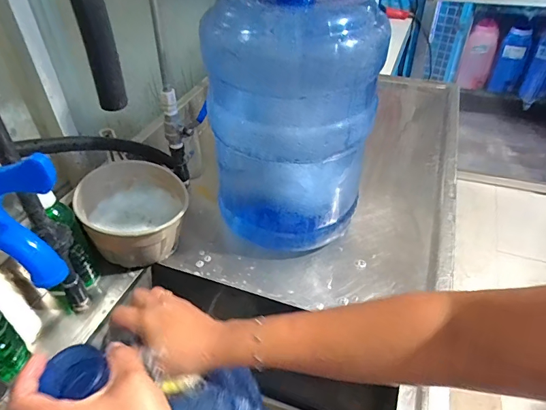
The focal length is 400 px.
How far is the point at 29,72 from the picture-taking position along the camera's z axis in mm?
630

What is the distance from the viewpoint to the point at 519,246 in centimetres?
177.5

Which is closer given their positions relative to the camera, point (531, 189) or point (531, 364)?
point (531, 364)

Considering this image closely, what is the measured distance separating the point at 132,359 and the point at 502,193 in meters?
2.19

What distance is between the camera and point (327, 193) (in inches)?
23.75

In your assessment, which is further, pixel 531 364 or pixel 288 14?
pixel 288 14

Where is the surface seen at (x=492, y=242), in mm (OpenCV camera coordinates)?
(1000, 169, 1807)

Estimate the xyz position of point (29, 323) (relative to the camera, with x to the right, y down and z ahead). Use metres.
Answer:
(-0.366, 0.178, 0.596)

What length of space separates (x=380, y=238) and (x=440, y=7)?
1.62 m

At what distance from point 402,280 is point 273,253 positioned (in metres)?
0.21

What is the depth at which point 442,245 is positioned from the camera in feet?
2.27

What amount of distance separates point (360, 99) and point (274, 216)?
21.9cm

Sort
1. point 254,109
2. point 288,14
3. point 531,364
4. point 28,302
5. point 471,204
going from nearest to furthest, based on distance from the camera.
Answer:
point 531,364 → point 288,14 → point 254,109 → point 28,302 → point 471,204

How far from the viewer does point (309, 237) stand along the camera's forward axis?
638 millimetres

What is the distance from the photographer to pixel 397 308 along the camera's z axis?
0.35m

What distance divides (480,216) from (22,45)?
6.410 ft

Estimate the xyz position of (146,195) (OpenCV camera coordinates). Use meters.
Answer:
(-0.223, -0.017, 0.695)

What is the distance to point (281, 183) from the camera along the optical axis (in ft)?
1.97

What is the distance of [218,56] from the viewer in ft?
1.64

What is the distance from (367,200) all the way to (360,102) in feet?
0.98

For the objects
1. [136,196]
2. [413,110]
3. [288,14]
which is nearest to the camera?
[288,14]

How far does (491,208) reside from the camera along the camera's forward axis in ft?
6.54

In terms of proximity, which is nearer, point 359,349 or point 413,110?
point 359,349
